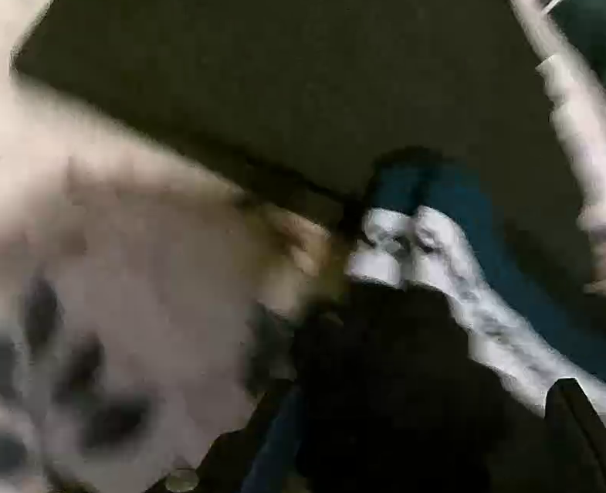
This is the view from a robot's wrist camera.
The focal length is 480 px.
Report the depth value at point 207,200.
18.4 cm
Ranking point 100,448 and point 156,14 by distance from the camera, which comes out farther?
point 156,14
Camera distance of point 595,45?
34.1 cm
Estimate the distance that separates point 279,269 and point 100,448.
9.8 cm
I'd like to know the distance between point 595,45 and point 156,14.
37.6 cm
I'd like to know the distance between point 207,200 and point 246,402.
7.8 cm
closer to camera: point 279,269 or point 495,7?
point 279,269
What's the depth to point 246,402?
16.8 cm
